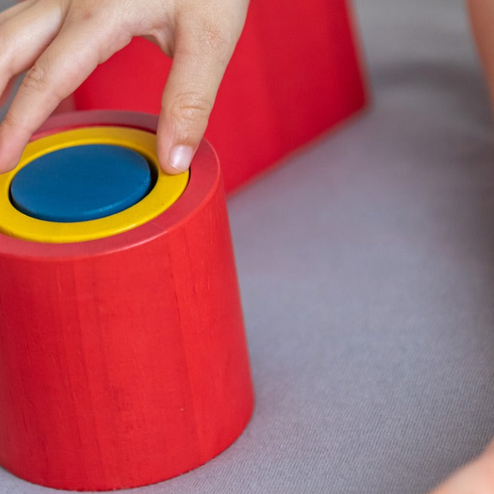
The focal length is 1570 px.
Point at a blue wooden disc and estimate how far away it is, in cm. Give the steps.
Pixel: (82, 182)
Edges: (10, 194), (152, 173)
Size in the image = sqrt((152 - 10)^2 + (194 - 173)^2) = 144 px
Physical size ≈ 3.6 cm
Depth = focal length * physical size / size in the image = 1570 * 3.6 / 144 = 39.2 cm
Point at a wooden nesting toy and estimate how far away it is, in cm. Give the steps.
Pixel: (98, 307)
Edges: (65, 114), (132, 484)
Size in the image = sqrt((132 - 65)^2 + (484 - 114)^2) = 376 px
Physical size ≈ 9.2 cm
Depth = focal length * physical size / size in the image = 1570 * 9.2 / 376 = 38.4 cm
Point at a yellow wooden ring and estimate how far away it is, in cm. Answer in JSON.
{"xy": [82, 228], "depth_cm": 37.7}
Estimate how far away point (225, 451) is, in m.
0.406
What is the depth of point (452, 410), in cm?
40.8
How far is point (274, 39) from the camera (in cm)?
51.2
